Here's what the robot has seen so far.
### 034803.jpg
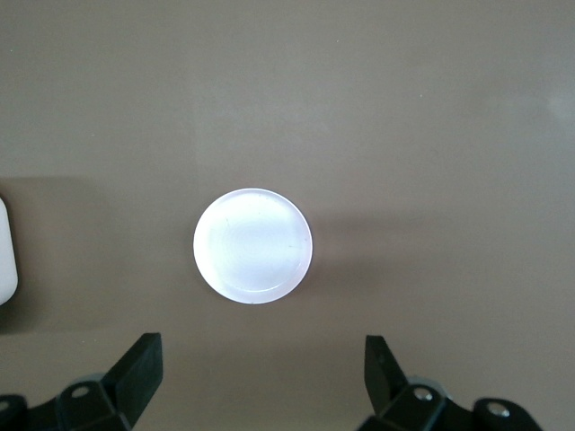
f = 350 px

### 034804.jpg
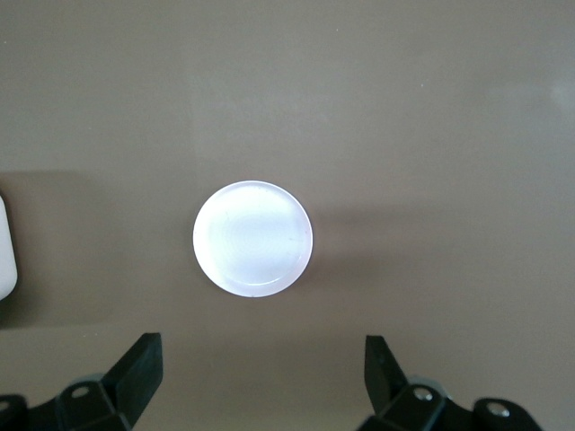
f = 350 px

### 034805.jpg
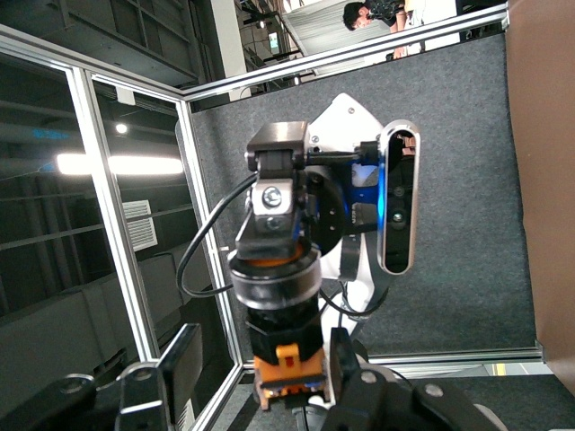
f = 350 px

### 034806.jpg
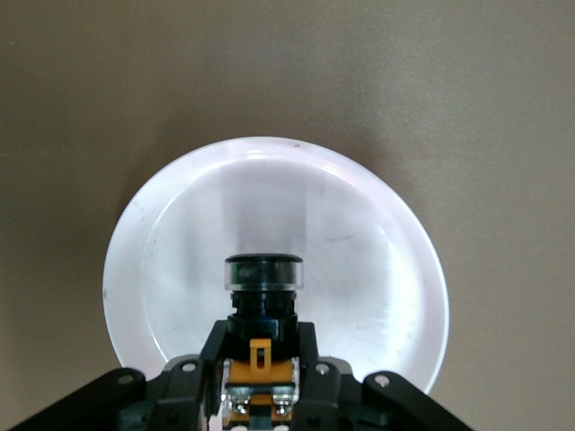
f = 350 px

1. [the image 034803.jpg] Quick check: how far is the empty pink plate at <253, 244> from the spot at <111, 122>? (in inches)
11.4 inches or so.
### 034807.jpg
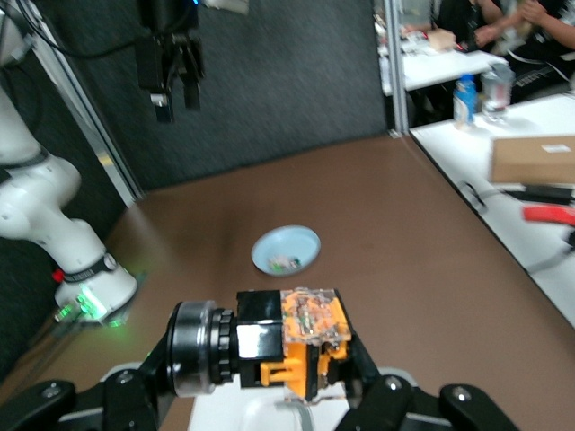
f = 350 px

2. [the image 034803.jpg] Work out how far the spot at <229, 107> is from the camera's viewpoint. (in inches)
Depth: 20.8 inches.
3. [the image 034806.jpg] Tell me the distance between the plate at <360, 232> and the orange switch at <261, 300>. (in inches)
Looks like 2.8 inches.
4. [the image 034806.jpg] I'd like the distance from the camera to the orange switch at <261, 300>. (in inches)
Approximately 5.5 inches.
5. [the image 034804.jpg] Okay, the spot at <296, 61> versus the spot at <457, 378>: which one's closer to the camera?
The spot at <296, 61>, I think.
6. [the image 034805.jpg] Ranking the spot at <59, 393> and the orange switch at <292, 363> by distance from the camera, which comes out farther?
The orange switch at <292, 363> is deeper.
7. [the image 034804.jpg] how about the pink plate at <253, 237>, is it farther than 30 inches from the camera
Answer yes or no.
No.
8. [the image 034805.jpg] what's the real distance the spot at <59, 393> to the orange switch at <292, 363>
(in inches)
The distance is about 3.7 inches.
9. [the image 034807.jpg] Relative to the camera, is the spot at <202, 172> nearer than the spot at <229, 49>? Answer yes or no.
No.
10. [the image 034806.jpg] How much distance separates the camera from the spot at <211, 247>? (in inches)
About 7.7 inches from the camera.
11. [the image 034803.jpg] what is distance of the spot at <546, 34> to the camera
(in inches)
The camera is 20.2 inches from the spot at <546, 34>.
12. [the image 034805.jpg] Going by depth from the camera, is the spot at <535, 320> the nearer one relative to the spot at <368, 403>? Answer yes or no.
No.
